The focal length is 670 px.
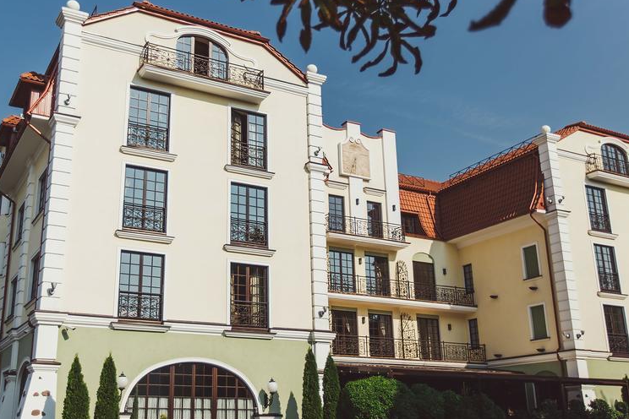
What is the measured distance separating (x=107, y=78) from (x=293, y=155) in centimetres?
714

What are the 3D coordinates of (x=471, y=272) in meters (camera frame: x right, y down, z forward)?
(7.84, 3.16, 33.64)

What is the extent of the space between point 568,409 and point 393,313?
27.4 ft

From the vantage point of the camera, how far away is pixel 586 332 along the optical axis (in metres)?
28.6

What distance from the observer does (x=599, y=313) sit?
2932 cm

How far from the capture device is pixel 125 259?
21092 millimetres

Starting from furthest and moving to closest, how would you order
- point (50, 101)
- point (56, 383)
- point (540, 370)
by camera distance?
point (540, 370)
point (50, 101)
point (56, 383)

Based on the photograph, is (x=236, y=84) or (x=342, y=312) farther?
(x=342, y=312)

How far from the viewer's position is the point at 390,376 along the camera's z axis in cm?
2359

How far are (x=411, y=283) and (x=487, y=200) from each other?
18.9ft

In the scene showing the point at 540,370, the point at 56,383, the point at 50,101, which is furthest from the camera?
the point at 540,370

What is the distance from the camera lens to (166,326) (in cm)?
2075

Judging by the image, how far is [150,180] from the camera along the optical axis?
22.2m

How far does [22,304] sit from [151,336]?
210 inches

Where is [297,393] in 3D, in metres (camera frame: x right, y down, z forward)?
(-0.58, 6.20, 22.39)

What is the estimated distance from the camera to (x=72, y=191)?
68.4 feet

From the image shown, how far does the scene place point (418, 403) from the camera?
22.1 meters

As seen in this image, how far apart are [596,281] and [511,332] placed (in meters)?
4.33

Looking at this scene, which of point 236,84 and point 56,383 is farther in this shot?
point 236,84

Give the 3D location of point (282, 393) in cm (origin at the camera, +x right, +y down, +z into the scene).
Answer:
(-106, 612, 2210)

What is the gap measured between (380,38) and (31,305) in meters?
20.5

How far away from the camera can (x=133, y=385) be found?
19.8m

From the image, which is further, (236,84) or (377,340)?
(377,340)
